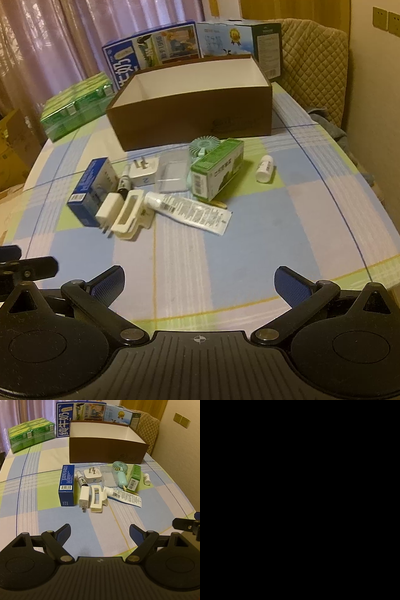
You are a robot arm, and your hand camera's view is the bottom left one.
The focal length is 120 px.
Which is further into the scene, the blue box seen at [66, 485] or the white tube seen at [123, 495]? Use a full sentence.
Between the blue box seen at [66, 485] and the white tube seen at [123, 495], the one lying at greater depth is the white tube.

Give the depth of the open brown box seen at [106, 449] relative to the camera. (Unit: centimetres) Use a full sentence.
The distance from the camera to the open brown box seen at [106, 449] is 42.6 centimetres.

From this photo, how wide is the square plug seen at [92, 475], in centimetres? Use a full sentence.
Measured across, the square plug seen at [92, 475] comes to 6.0 centimetres.

Length of the white charger seen at [84, 497], in centimetres? Use a full sentence.
End to end, the white charger seen at [84, 497] spans about 7.3 centimetres.

checking depth order, the white charger seen at [84, 497] or the small white bottle seen at [146, 479] nearer the camera? Use a full sentence.
In the depth comparison of the white charger seen at [84, 497] and the small white bottle seen at [146, 479], the closer one is the white charger.

What's the 3D distance the small white bottle seen at [146, 479] to the blue box seen at [66, 485], in centimetres? Use a full sentence.
The actual distance between the small white bottle seen at [146, 479] and the blue box seen at [66, 485] is close to 30.6 centimetres.

